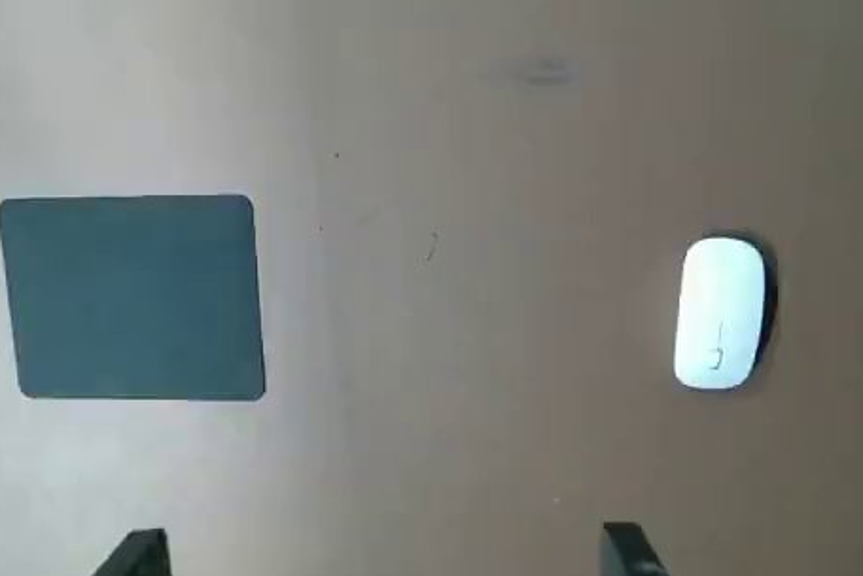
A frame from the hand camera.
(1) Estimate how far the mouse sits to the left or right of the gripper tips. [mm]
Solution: right: 210 mm
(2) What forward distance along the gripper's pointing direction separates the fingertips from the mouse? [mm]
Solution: 364 mm
